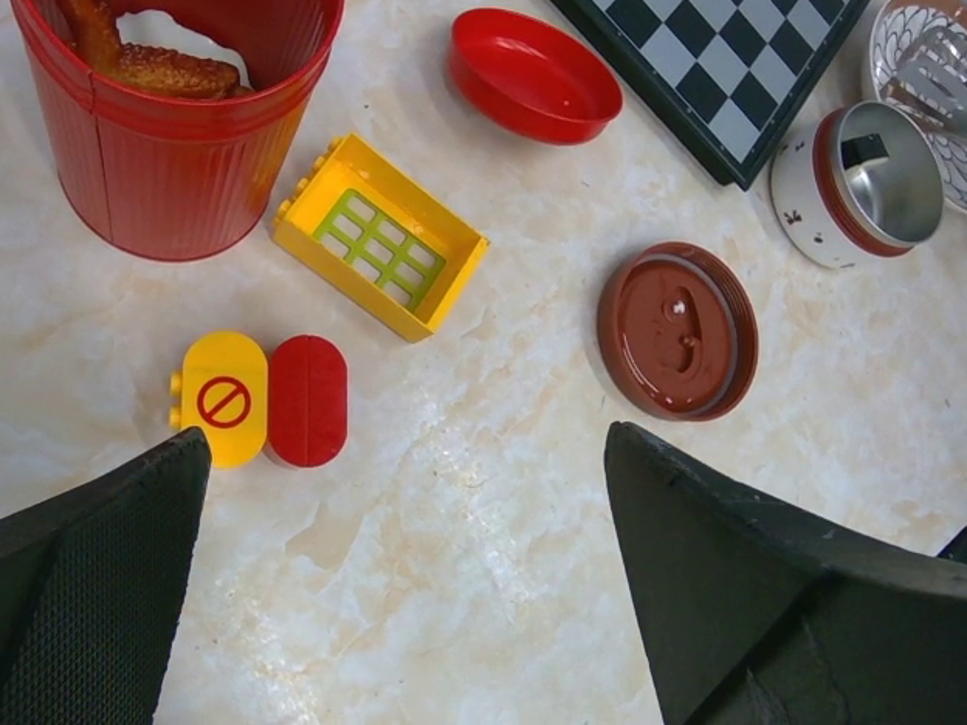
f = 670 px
Reading the image from its top edge downward, does the tall red cup come before the red block @ x=306, y=367? yes
On a centred gripper, which side is a bumper pad against the yellow block @ x=219, y=383 least needed, left or right? right
